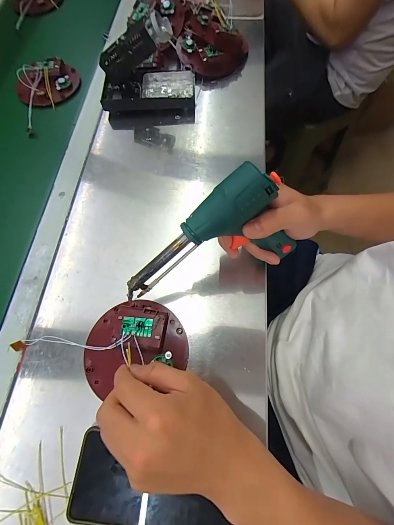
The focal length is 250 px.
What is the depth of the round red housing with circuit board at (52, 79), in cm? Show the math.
Edges: (16, 84), (81, 84)
Physical span: about 12.6 cm
Span in the image = 81 - 16 = 65 px
Depth = focal length * physical span / span in the image = 250 * 12.6 / 65 = 48.5 cm
